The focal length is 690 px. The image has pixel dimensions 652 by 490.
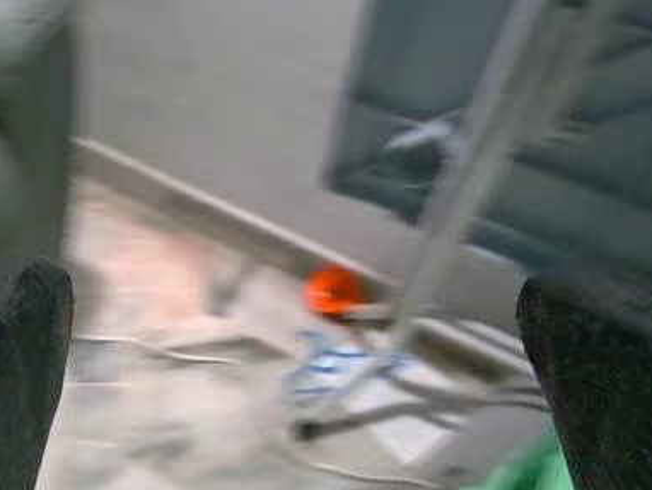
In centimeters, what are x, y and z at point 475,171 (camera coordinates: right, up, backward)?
(19.2, 9.7, -93.2)

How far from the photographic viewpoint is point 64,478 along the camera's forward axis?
0.930m

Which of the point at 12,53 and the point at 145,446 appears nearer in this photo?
the point at 12,53

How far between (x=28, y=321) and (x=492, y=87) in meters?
0.838

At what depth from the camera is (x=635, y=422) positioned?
0.258 feet

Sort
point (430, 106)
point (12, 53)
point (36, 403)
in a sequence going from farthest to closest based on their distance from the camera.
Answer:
point (430, 106) > point (12, 53) > point (36, 403)

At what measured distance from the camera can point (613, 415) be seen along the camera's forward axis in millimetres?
83

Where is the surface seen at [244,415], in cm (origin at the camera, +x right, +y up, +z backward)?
(-13.2, -27.4, -111.3)

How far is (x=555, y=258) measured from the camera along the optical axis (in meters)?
1.071

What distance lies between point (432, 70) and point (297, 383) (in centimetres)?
56.3

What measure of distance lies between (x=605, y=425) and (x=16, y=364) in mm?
68

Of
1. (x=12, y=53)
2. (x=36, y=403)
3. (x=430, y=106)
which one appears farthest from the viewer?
(x=430, y=106)

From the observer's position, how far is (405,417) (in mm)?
1196

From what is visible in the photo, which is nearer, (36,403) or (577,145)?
(36,403)

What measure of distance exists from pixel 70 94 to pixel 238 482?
1.975 ft

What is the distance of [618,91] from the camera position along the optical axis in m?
0.884

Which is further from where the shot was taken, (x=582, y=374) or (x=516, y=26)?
(x=516, y=26)

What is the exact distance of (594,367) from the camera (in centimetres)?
8.6

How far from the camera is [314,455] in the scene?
108.4 cm

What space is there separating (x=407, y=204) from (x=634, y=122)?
327 millimetres

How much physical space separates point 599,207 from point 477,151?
0.673 ft

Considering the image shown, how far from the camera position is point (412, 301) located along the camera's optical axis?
1057 millimetres

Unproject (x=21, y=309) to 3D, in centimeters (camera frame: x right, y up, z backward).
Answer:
(-3.5, -0.8, -7.7)
